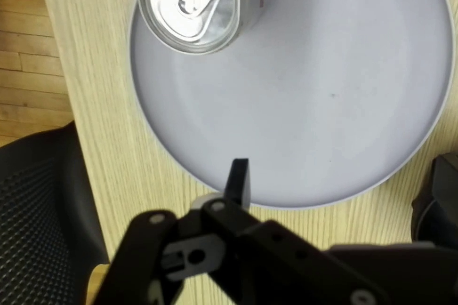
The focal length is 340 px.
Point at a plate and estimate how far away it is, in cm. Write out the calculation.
Pixel: (315, 99)
Endpoints: (134, 87), (449, 87)
Size in pixels = 449 - 134 = 315 px
Physical size ≈ 26.4 cm
Depth = focal length * physical size / size in pixels = 340 * 26.4 / 315 = 28.5 cm
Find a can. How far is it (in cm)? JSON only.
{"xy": [200, 0], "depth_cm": 17.6}
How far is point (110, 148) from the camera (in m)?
0.336
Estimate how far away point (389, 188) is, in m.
0.344
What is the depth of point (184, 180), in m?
0.348
